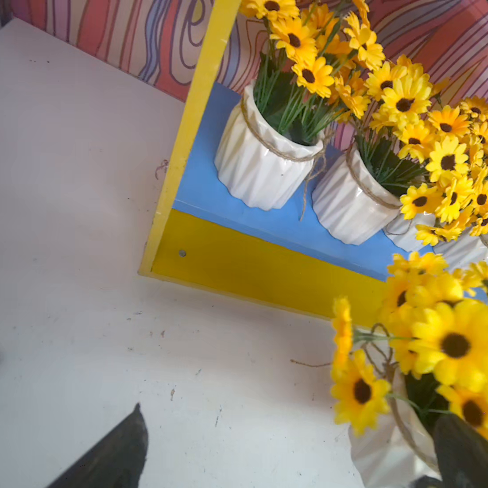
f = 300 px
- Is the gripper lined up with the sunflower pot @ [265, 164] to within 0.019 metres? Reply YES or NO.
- NO.
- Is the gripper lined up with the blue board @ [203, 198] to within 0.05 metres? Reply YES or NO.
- NO.
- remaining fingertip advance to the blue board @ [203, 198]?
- About 0.210 metres.
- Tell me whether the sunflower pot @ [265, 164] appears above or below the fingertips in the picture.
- Above.
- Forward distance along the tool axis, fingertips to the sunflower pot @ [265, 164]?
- Roughly 0.207 metres.
